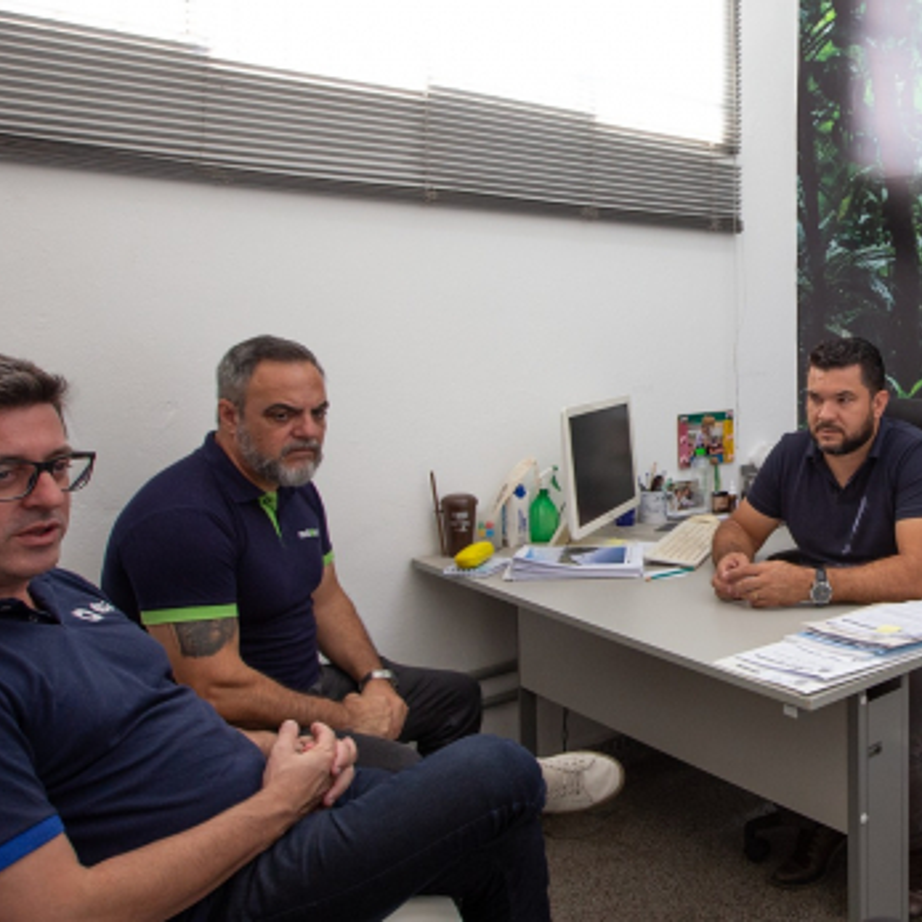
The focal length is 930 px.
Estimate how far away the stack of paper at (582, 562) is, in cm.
262.5
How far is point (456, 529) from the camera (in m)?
2.812
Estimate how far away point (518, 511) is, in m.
2.918
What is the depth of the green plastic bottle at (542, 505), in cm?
294.1
